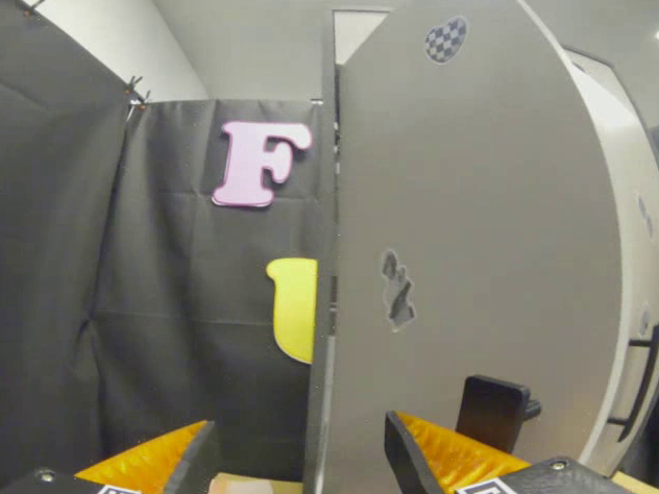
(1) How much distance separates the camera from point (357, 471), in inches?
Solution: 9.7 in.
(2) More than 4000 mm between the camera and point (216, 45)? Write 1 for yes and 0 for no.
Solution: 0
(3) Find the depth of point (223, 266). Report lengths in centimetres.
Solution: 87.5 cm.
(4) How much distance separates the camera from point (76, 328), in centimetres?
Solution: 68.2 cm.
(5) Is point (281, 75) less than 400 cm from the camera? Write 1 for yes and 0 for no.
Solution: 1
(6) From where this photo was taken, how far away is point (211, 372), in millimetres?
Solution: 791 mm.
